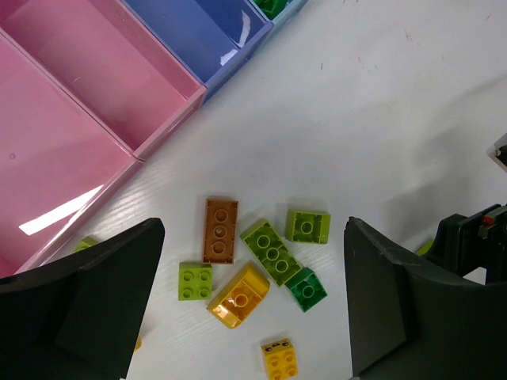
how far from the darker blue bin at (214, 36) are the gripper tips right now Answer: 23.3 centimeters
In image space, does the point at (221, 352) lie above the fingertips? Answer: no
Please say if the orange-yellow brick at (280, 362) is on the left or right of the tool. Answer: right
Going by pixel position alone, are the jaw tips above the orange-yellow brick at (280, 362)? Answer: yes
